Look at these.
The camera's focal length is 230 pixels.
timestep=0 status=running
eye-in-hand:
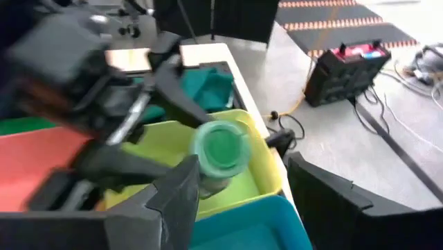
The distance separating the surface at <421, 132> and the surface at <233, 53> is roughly 1635 mm.
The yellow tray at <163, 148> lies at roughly 319 mm from the camera.
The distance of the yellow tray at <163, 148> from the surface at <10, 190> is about 189 mm.
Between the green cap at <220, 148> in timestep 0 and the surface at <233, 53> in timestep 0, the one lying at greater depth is the surface at <233, 53> in timestep 0.
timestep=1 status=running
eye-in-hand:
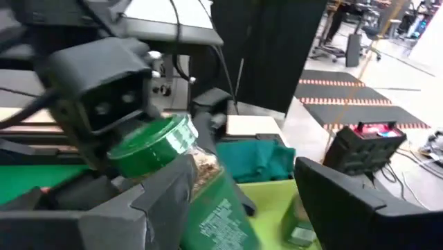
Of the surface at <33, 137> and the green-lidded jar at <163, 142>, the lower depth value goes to the green-lidded jar at <163, 142>.
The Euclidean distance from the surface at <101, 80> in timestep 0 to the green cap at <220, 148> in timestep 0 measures 107 mm.
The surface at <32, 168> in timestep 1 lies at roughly 385 mm from the camera.
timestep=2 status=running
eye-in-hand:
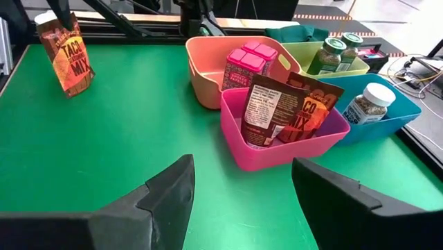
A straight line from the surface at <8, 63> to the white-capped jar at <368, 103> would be 642 mm long.
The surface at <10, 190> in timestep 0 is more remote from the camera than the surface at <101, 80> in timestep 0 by 102 mm.
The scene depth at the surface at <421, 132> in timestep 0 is 1648 mm.
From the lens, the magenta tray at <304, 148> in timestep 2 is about 338 mm away.
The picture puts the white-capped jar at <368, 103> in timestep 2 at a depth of 361 mm.
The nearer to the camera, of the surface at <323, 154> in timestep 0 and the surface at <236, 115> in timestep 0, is the surface at <236, 115> in timestep 0.
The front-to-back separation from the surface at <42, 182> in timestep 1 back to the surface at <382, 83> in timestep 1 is 3382 mm.
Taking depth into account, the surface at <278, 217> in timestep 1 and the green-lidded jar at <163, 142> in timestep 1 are 318 mm apart.
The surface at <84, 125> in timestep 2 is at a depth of 357 mm.
